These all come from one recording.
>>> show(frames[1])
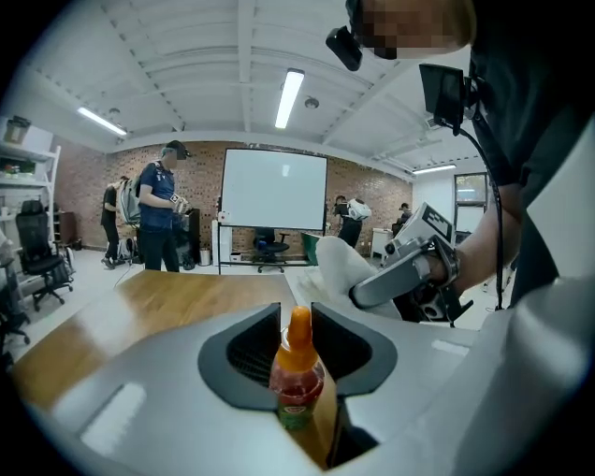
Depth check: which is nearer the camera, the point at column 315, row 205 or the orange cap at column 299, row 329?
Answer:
The orange cap at column 299, row 329 is in front.
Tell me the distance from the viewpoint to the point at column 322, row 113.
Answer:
Maybe 2.11 meters.
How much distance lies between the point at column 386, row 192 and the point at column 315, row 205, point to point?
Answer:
I get 3.26 meters.
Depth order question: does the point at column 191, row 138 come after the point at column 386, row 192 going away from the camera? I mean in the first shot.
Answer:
no
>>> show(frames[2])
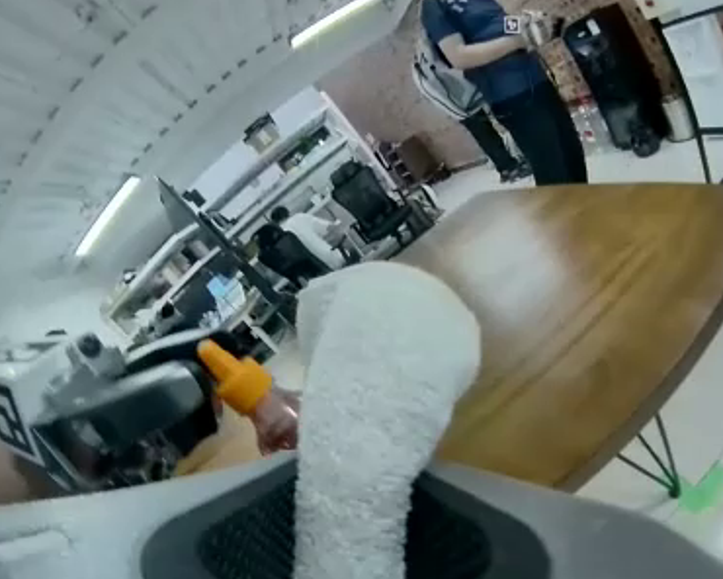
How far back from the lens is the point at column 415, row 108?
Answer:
Depth: 4.74 meters.
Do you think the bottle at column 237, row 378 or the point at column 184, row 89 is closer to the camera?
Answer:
The closer one is the bottle at column 237, row 378.
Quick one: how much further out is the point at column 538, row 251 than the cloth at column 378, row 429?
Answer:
0.29 meters, approximately.
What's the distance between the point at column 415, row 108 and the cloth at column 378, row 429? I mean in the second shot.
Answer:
It comes to 5.75 meters.
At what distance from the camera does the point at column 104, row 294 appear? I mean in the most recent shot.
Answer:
Somewhere near 3.26 meters.
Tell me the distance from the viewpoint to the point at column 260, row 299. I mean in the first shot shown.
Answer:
0.38 meters, roughly.
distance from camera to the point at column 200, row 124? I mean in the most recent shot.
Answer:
I'd estimate 3.15 meters.
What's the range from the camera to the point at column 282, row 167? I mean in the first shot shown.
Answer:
About 1.46 meters.
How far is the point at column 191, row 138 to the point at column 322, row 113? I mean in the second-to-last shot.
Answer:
About 2.69 meters.
